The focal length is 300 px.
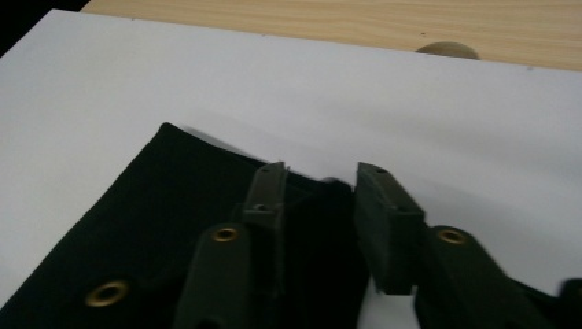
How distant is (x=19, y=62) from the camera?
404mm

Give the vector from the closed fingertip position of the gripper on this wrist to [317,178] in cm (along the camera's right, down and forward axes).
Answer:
(0.8, 0.2, 6.9)

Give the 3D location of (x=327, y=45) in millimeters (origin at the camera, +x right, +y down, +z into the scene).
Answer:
(29, -95, 238)

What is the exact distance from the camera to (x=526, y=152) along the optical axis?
154 mm

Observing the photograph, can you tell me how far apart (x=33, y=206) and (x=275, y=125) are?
216 millimetres

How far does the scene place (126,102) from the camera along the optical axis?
0.281 metres

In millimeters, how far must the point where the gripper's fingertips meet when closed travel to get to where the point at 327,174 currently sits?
70

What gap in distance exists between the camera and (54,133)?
0.291 metres

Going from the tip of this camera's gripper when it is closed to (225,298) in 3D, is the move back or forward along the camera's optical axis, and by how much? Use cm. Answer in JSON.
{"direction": "back", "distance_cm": 6.1}

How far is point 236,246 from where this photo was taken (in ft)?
0.213

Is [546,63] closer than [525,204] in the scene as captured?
No

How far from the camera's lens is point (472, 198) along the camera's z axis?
5.92 inches

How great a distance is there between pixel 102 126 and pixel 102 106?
30 millimetres

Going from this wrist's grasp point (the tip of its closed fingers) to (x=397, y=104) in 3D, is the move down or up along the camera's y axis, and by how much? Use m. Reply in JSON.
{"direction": "up", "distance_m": 0.045}

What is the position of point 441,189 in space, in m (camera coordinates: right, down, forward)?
(0.080, 0.014, 0.157)

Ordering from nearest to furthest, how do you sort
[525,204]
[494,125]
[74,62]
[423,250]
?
1. [423,250]
2. [525,204]
3. [494,125]
4. [74,62]

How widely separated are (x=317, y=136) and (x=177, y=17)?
0.294m

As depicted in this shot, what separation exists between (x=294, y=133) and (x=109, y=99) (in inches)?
8.07

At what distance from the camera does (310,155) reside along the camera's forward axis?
0.627 feet

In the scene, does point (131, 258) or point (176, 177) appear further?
point (176, 177)

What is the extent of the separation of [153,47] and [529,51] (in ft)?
1.094

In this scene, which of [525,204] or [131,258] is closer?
[525,204]

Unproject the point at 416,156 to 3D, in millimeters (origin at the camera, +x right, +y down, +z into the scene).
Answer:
(72, -4, 170)

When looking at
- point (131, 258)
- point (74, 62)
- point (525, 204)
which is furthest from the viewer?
point (74, 62)

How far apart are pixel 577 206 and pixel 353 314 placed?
0.114 meters

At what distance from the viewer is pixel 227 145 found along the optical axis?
0.216 meters

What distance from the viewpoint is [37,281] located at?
195 millimetres
